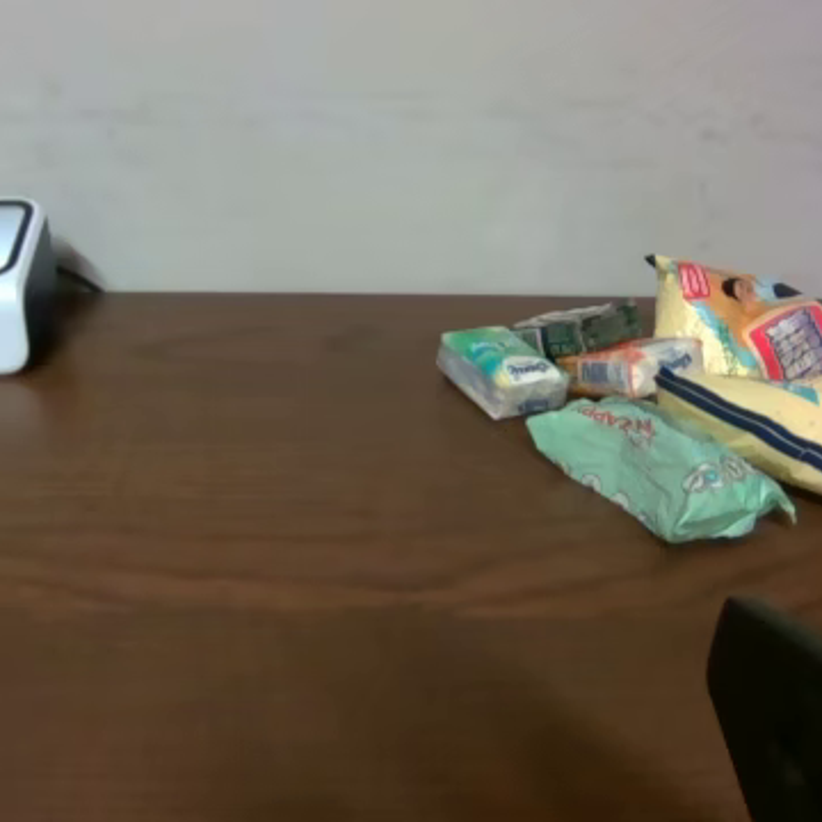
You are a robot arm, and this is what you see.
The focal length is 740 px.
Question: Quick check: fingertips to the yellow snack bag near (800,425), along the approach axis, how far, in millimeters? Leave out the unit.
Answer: 247

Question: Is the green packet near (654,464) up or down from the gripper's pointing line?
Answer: down

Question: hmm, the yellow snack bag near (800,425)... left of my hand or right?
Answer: right

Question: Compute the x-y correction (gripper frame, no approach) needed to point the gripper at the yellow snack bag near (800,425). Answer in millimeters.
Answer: 229 to the right, 83 down

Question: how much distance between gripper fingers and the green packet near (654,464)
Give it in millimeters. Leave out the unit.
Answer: 307

